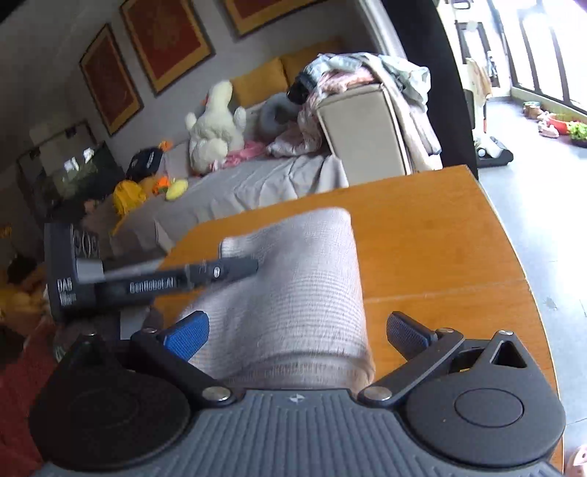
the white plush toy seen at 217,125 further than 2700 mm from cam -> No
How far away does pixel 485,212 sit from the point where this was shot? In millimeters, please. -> About 269 mm
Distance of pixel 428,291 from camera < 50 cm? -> Yes
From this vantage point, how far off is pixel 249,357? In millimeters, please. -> About 155 mm
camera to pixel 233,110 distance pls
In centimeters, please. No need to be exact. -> About 161 cm
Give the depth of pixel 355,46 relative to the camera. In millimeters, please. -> About 1272 mm
